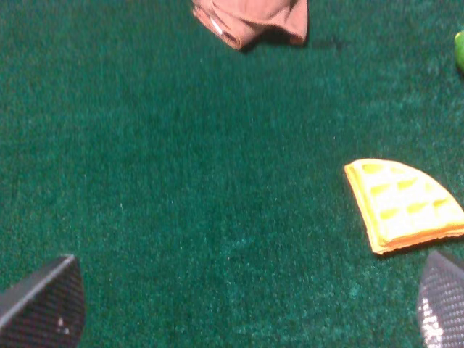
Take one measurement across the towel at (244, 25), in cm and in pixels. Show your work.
Physical size ≈ 11.4 cm
Edge pixels: (204, 25), (307, 25)
Apparent size = 307 - 204 = 103 px
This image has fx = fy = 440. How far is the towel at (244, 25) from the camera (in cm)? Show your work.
Depth = focal length × physical size / apparent size = 440 × 11.4 / 103 = 48.7 cm
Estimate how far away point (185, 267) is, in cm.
38.3
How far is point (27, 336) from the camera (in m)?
0.084
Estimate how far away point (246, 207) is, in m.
0.406
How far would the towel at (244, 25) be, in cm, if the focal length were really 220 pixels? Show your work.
Depth = focal length × physical size / apparent size = 220 × 11.4 / 103 = 24.3 cm
